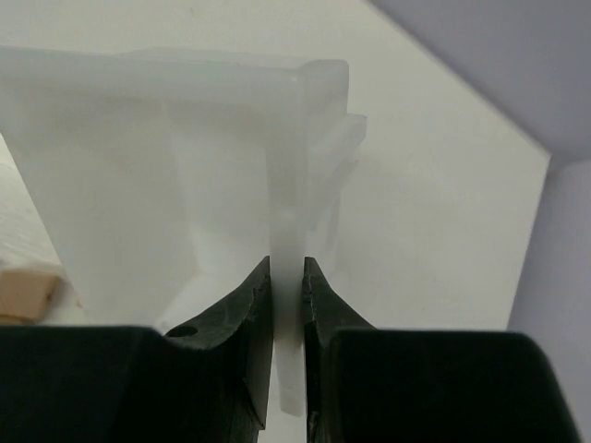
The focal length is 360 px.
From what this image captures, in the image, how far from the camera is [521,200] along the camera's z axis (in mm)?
503

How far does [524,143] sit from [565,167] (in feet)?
0.364

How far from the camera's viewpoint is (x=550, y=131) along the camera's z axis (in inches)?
21.17

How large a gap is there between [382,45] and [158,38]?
0.247 meters

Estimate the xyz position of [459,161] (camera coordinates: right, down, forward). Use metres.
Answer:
(0.199, -0.073, 0.461)

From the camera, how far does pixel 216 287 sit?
281 mm

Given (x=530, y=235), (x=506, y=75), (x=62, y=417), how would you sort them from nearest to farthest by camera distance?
1. (x=62, y=417)
2. (x=506, y=75)
3. (x=530, y=235)

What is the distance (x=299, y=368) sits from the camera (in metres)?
0.131

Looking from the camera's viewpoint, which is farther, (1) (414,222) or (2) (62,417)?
(1) (414,222)

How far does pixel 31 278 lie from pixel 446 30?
1.641 feet

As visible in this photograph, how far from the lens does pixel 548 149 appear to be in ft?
1.771

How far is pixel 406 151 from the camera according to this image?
428 mm

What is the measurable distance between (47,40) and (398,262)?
391 mm

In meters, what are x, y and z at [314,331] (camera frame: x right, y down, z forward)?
(0.002, 0.023, 0.076)

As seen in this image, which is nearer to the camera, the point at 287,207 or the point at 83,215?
the point at 287,207

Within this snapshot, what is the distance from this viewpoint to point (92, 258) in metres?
0.206

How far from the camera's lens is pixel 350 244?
15.43 inches
